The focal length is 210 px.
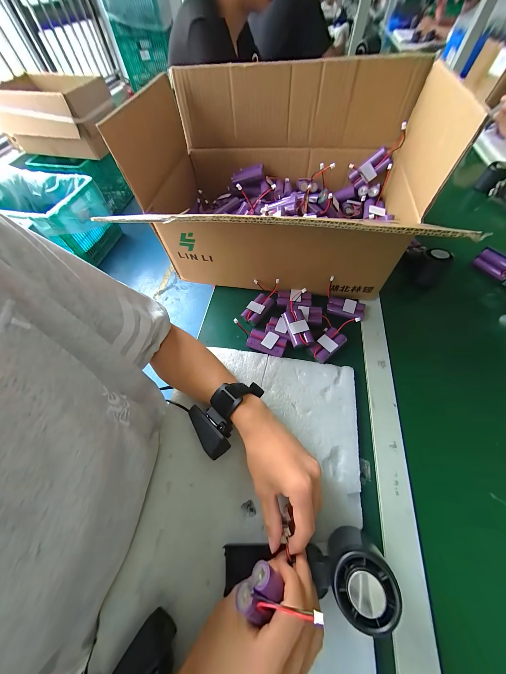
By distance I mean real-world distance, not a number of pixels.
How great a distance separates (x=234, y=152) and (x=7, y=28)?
2445 millimetres

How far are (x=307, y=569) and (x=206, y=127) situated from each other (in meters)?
0.70

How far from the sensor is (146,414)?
11.54 inches

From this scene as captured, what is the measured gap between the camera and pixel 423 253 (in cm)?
42.4

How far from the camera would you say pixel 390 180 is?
1.285 feet

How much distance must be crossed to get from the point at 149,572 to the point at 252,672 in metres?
0.14

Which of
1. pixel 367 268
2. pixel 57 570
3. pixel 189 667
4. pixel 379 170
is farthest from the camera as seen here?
pixel 379 170

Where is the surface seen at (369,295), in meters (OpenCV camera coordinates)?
(0.226, -0.079, 0.411)

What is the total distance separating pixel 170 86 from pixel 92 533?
0.62m

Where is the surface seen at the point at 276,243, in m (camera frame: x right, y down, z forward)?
(0.037, -0.149, 0.338)

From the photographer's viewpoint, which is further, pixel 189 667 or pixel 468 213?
pixel 468 213

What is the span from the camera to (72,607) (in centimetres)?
18.2

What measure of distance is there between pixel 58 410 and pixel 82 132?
6.772ft

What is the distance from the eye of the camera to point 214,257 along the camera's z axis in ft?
1.26

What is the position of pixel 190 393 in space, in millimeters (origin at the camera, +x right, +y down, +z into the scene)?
(-86, 79, 296)

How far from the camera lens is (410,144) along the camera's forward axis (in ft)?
1.22

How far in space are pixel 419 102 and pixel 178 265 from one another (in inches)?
18.35

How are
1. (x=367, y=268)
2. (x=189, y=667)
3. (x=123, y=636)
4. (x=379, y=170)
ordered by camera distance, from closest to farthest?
(x=189, y=667), (x=123, y=636), (x=367, y=268), (x=379, y=170)

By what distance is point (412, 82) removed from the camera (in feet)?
1.05

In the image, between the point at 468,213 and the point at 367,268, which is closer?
the point at 367,268

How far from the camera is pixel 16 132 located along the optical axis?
144.1 centimetres

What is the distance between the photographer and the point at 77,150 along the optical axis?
147.7 cm

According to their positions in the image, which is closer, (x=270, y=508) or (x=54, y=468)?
(x=54, y=468)
